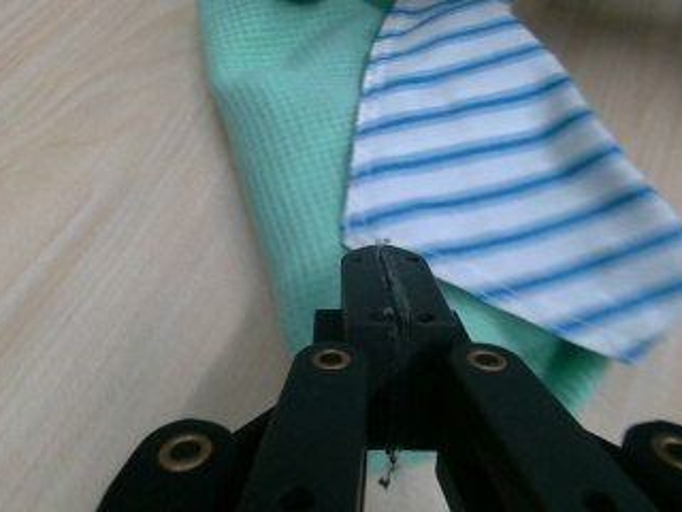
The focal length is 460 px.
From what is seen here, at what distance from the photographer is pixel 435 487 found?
0.12 m

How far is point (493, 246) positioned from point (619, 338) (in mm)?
51

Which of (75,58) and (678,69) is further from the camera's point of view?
(678,69)

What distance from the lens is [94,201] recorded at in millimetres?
145

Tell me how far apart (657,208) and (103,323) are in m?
0.18

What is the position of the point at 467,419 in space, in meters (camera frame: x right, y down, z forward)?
(0.018, 0.023, 0.064)

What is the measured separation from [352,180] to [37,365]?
10.2 centimetres

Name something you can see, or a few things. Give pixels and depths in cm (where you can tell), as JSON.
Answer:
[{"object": "green fabric", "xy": [293, 129], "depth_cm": 14.8}, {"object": "striped panel", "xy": [495, 161]}]

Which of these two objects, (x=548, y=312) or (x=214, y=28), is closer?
(x=548, y=312)

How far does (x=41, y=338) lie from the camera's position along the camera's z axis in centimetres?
12.7

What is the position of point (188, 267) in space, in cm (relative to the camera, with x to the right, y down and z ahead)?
(-4.7, 0.4, 14.1)

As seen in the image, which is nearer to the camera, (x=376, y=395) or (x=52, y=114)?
(x=376, y=395)

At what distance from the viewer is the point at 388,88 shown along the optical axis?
0.550 feet

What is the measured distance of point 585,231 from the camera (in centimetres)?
16.2

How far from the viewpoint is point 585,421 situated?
141 millimetres

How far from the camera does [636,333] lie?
152 mm

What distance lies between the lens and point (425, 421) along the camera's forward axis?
7.8cm

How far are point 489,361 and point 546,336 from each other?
0.08 m
